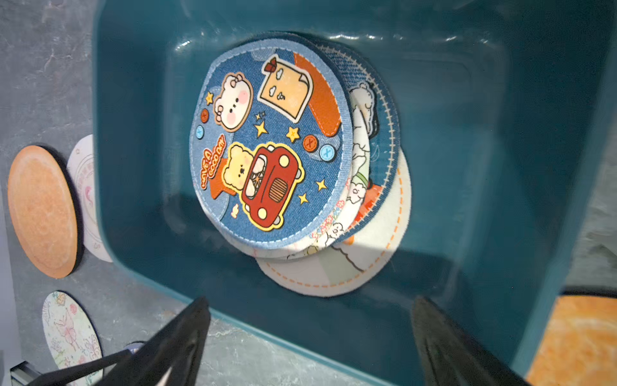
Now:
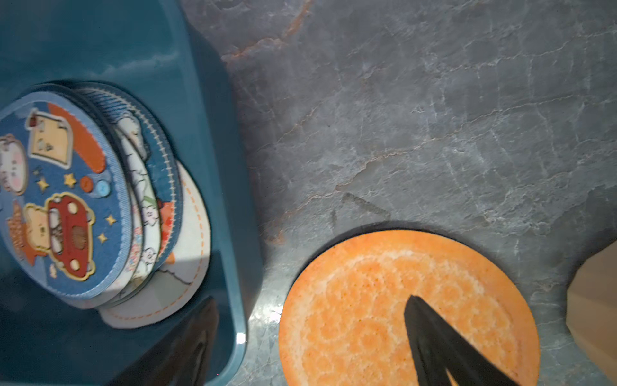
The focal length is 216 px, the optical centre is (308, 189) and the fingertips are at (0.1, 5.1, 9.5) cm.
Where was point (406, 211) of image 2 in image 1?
out of view
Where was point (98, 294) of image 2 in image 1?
[274, 249]
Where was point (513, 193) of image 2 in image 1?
out of view
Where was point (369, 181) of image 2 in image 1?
out of view
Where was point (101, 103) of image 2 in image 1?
[340, 66]
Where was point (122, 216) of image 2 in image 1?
[335, 185]
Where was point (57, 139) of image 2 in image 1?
[293, 91]
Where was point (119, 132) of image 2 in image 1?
[353, 101]
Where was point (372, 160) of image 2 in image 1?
out of view
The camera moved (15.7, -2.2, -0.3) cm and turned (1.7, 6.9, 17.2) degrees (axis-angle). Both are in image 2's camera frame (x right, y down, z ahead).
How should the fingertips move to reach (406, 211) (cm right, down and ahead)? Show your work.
Match in image 1: out of view, so can't triangulate
Depth by eye ≈ 17.1 cm
Right of the camera ≈ 7.7 cm
Down from the camera ≈ 1.6 cm
Offset = (right, down, depth) - fingertips = (7.7, 1.6, 17.1) - (0.1, 5.1, 9.5) = (7.6, -3.5, 7.6) cm
Between the fingers? no
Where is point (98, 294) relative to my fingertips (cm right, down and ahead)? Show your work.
Match in image 1: (274, 249)
Lens distortion: small
Without the rotation = (274, 249) rotated by (-1.7, -6.9, -17.2) degrees = (268, 269)
Parallax in x = 268 - 98 = 170 px
Pixels from centre = 268 - 308 = -40 px
Depth = (focal length × move right - pixels from centre × move ahead) / parallax = (216 × 15.7 - (-40) × (-0.3)) / 170 = (3391.2 - 12) / 170 = 3379.2 / 170 = 19.9 cm
Right of the camera ≈ -19.4 cm
Down from the camera ≈ 9.1 cm
Offset = (right, down, depth) - fingertips = (-19.4, 9.1, 19.9) - (0.1, 5.1, 9.5) = (-19.5, 4.0, 10.4) cm
Between the fingers? no
